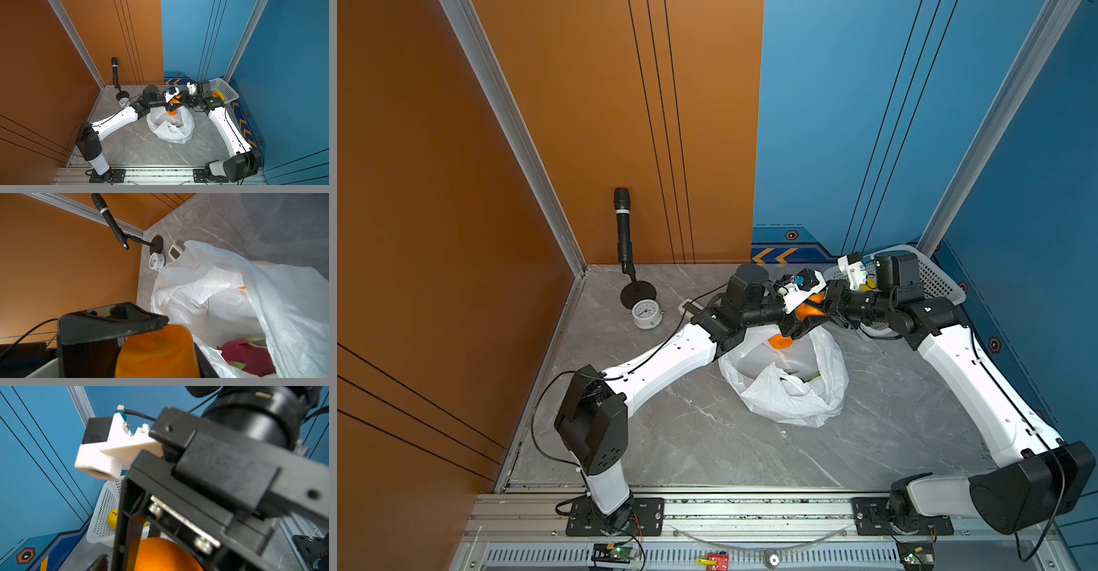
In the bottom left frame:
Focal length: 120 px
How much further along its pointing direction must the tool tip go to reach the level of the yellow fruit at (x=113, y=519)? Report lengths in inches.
About 12.6 in.

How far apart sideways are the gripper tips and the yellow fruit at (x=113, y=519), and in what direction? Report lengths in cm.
15.4 cm left, more or less.

